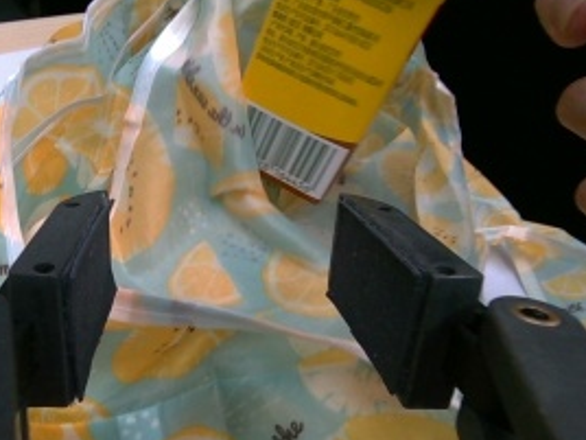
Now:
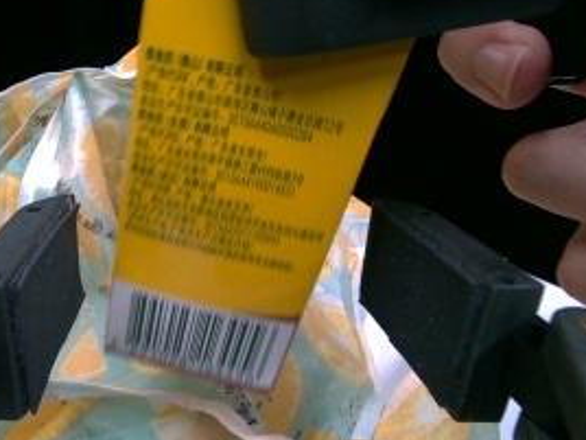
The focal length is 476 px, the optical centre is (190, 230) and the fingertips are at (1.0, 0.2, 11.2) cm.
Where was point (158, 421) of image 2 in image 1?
[307, 369]
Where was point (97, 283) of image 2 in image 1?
[211, 191]
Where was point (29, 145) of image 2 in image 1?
[154, 40]
